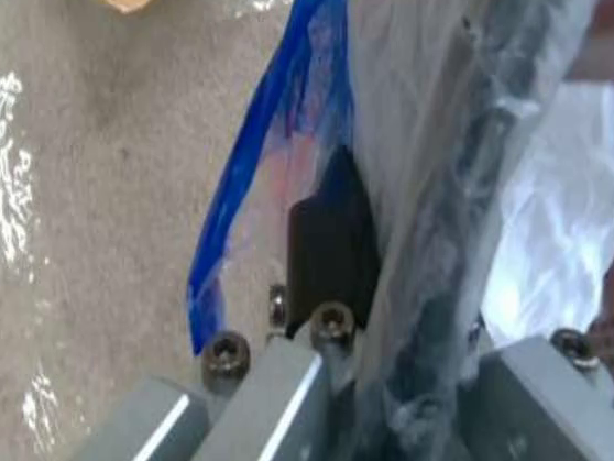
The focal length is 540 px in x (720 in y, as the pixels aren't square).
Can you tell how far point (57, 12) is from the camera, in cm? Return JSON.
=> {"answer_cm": 37.3}
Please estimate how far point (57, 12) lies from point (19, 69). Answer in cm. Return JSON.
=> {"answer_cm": 4.0}
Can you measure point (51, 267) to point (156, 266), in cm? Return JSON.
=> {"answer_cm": 7.4}
